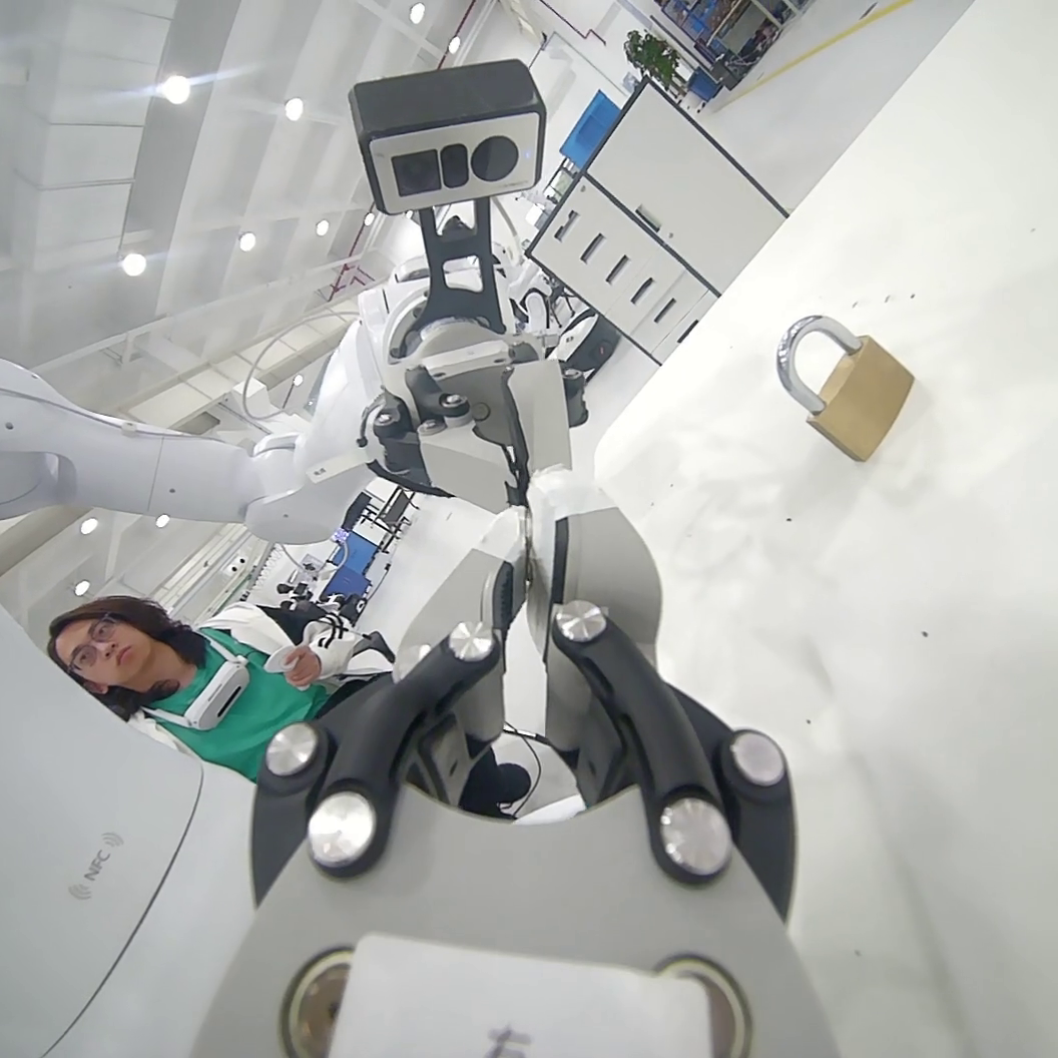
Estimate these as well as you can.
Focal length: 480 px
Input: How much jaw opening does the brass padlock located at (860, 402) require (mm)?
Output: 43 mm
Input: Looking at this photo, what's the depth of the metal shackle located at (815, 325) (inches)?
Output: 8.0 in
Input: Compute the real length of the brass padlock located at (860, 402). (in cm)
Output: 6.2 cm
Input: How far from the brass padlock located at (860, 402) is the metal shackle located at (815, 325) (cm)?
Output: 3.9 cm
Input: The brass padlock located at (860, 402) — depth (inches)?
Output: 8.0 in
